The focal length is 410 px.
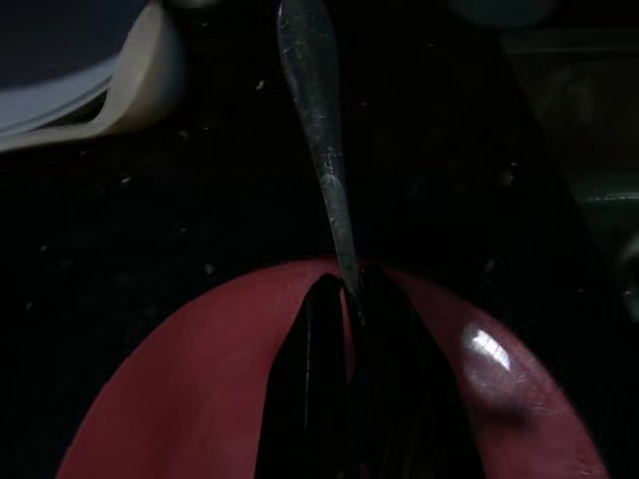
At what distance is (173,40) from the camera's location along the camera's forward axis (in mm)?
256

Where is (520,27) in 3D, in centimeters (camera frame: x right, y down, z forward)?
(17.4, -18.1, 34.9)

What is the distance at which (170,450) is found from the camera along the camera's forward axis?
175mm

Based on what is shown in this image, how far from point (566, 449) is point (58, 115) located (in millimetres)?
332

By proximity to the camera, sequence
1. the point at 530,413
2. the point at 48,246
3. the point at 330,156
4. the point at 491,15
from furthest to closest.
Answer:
1. the point at 491,15
2. the point at 48,246
3. the point at 530,413
4. the point at 330,156

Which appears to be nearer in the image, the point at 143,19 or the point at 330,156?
the point at 330,156

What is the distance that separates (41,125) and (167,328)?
17.3 centimetres

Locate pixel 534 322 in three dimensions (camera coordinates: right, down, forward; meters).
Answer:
(0.114, 0.046, 0.214)

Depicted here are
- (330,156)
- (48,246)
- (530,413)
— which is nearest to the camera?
(330,156)

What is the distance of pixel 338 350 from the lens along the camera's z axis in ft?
0.26

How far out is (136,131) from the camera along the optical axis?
0.896ft

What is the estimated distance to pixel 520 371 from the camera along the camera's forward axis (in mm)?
177

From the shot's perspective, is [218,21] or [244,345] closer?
[244,345]

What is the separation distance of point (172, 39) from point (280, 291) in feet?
0.58

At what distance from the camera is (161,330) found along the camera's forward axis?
0.612 ft

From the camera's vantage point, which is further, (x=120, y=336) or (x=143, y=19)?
(x=143, y=19)

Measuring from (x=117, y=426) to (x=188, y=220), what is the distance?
114mm

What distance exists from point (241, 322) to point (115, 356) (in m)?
0.06

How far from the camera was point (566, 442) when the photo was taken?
0.539 ft

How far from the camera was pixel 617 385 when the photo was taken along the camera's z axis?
0.20 meters

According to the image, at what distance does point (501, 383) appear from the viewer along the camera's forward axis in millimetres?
177

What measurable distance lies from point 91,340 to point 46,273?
0.05m

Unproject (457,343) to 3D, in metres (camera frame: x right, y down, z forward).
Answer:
(0.062, 0.048, 0.183)
